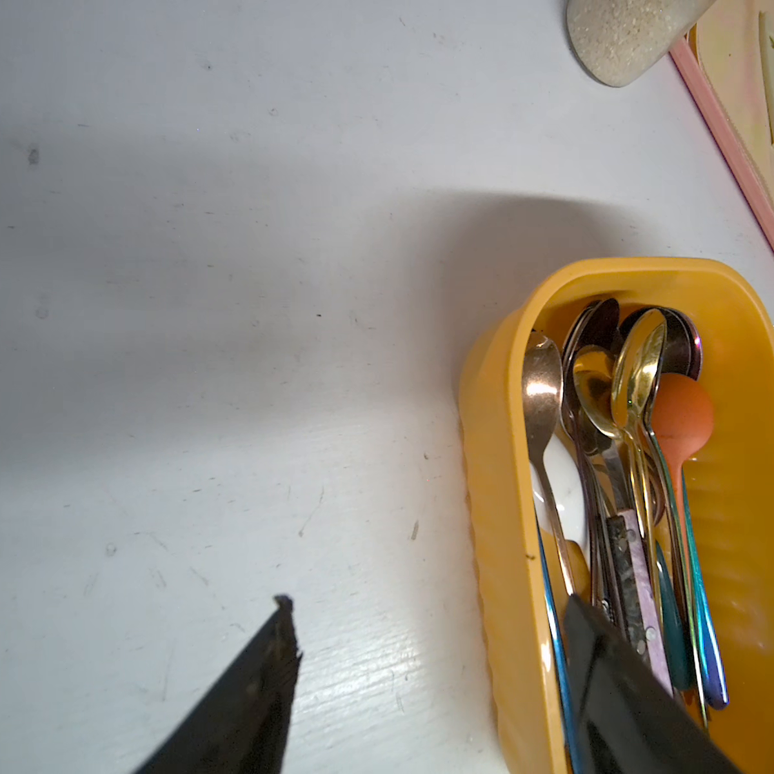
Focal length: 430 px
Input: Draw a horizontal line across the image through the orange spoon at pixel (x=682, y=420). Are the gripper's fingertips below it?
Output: yes
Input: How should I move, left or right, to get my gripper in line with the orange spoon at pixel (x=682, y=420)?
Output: right
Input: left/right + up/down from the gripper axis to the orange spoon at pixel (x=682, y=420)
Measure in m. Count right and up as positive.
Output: 0.133, -0.034
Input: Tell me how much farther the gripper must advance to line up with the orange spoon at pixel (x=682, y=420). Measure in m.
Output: 0.133
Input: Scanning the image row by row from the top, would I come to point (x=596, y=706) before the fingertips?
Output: no
